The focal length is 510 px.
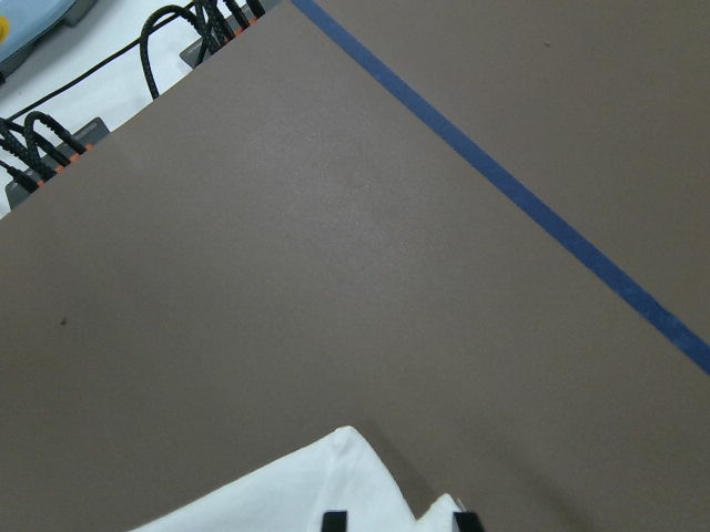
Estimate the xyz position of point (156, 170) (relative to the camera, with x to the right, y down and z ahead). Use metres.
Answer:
(-0.112, -0.053, 0.288)

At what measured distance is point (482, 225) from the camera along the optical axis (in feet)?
0.822

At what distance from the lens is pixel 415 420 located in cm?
22.5

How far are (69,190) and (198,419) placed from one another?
0.507 ft

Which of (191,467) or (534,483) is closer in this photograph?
(534,483)

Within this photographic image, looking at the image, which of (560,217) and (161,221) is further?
(161,221)

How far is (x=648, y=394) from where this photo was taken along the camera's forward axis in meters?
0.215

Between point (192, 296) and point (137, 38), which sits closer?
point (192, 296)

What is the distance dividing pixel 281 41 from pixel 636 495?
0.962 feet

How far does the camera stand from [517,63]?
0.913ft

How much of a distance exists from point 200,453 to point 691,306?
0.228 metres

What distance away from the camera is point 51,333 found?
0.263 m

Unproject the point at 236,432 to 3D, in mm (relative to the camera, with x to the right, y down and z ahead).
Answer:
(-54, 77, 234)

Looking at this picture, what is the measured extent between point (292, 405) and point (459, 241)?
11.1cm

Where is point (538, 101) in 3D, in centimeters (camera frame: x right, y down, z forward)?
(9.6, -8.6, 26.9)

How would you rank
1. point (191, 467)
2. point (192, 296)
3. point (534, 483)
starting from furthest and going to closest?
point (192, 296) → point (191, 467) → point (534, 483)

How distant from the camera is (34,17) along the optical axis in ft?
1.414

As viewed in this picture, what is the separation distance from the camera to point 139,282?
10.48 inches

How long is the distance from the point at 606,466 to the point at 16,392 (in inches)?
10.87

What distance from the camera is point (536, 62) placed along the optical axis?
0.908ft

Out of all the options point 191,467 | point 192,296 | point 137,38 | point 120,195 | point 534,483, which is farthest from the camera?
point 137,38

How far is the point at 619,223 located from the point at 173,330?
22.1 centimetres

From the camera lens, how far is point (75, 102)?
0.442 metres
